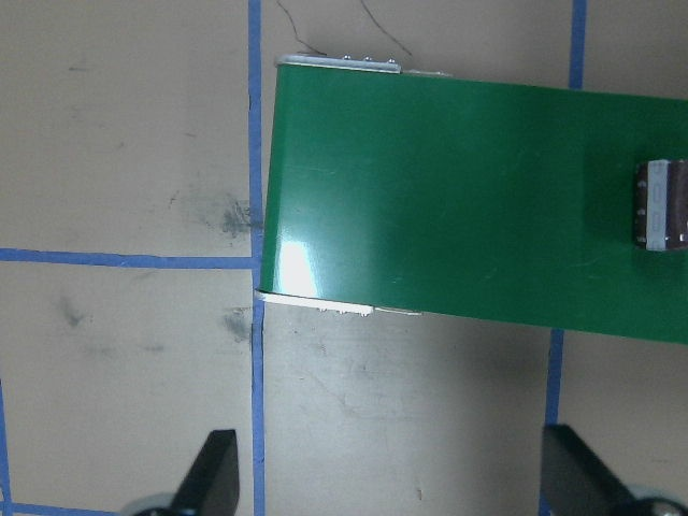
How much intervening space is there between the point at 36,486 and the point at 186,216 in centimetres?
29.2

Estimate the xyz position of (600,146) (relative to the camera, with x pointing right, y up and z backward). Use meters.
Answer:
(0.158, 0.069, -0.312)

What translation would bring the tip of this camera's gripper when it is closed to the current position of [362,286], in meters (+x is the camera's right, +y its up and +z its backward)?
(-0.002, 0.039, -0.170)

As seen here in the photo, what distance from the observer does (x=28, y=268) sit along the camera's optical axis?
430 mm

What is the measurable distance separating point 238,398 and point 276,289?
14.2cm

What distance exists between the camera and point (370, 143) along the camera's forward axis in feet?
1.059

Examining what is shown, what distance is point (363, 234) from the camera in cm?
32.8

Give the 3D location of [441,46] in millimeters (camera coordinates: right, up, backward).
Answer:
(70, 160, -377)

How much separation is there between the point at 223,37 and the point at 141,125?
9.7 centimetres

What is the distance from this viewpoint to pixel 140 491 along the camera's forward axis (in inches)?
17.53

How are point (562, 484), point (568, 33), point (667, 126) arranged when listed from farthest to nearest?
1. point (568, 33)
2. point (667, 126)
3. point (562, 484)

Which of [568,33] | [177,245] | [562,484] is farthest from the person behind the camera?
[177,245]

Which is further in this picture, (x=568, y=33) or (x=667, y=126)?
(x=568, y=33)

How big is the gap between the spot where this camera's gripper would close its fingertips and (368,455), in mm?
283

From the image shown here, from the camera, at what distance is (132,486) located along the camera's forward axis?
0.445m

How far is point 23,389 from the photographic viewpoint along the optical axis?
444 millimetres

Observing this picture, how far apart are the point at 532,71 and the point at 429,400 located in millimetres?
270

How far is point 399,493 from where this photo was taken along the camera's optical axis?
42.3 centimetres

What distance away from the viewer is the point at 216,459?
0.127 m

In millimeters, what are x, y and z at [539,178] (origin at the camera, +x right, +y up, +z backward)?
(121, 50, -316)

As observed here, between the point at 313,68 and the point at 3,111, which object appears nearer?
the point at 313,68

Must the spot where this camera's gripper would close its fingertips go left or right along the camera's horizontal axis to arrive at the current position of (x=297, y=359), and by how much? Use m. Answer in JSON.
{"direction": "left", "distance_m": 0.055}

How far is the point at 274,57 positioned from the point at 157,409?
1.025ft

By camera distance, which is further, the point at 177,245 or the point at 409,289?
the point at 177,245

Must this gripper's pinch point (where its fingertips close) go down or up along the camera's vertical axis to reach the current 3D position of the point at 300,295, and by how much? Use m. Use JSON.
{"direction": "up", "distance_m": 0.033}

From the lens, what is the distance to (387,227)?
327 mm

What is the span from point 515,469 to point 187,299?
0.308 meters
